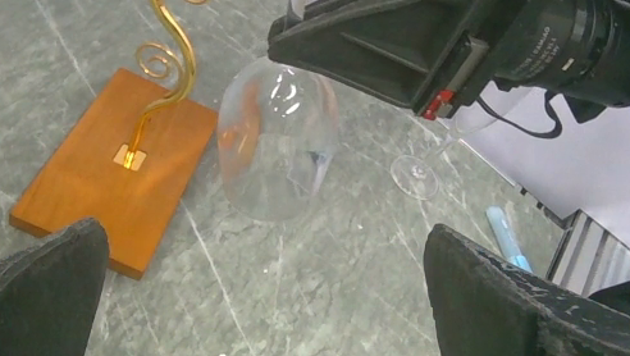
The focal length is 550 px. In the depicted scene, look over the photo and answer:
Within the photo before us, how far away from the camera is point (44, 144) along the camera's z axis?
510 mm

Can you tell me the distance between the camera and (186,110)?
0.583 m

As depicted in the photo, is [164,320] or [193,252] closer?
[164,320]

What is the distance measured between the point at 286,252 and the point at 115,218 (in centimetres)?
17.0

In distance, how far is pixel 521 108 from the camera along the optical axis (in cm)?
78.1

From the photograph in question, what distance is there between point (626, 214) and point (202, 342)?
2.027 ft

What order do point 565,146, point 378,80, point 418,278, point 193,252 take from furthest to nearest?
point 565,146, point 418,278, point 193,252, point 378,80

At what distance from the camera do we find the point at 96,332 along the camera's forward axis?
1.421ft

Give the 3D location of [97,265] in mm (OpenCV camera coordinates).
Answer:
(-56, 23, 140)

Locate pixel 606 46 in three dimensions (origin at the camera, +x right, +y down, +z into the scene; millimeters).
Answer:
(146, -66, 282)

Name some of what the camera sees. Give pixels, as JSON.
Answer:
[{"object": "glass bowl", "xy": [277, 145]}]

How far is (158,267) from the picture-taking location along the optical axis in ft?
1.604

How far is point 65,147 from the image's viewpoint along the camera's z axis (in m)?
0.493

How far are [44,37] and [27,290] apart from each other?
0.567m

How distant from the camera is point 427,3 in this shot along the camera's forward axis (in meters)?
0.254

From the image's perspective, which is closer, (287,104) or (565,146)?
(287,104)

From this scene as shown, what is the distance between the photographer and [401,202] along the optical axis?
0.668 metres

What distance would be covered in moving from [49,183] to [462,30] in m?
0.372
